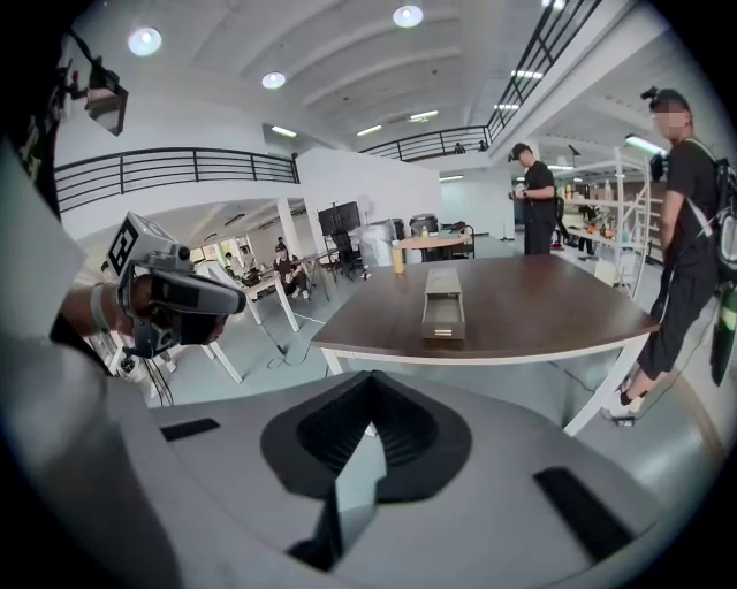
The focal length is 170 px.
- Using depth, how far is the box at pixel (x=443, y=303) from point (x=370, y=316)? A rough figure will do. Spell it out.
- twenty-six centimetres
- Distance of the box at pixel (x=443, y=303) from the lens? A rough figure will do. Spell it out.
- fifty-six centimetres
- Estimate how far from the lens point (x=370, y=440) is. A rough figure will do. Spell it out.
- eighty-five centimetres
- Where along the depth axis is point (x=518, y=326), counting from the camera? A rough figure will do. Spell it out.
- forty centimetres
- Estimate depth: point (x=370, y=316). A rough figure will do. Spell it out.
- sixty-two centimetres
- From this vantage point, how far off is point (x=309, y=351)? A rough figure will do. Spell it out.
- one hundred seventy centimetres
- Any idea how far point (x=370, y=440) is from point (x=518, y=326)? A rough figure will do. Spell it out.
- one hundred two centimetres
- Quick sanity check: point (x=321, y=219) more than 1100 centimetres out from the camera? Reply YES or NO.
- NO
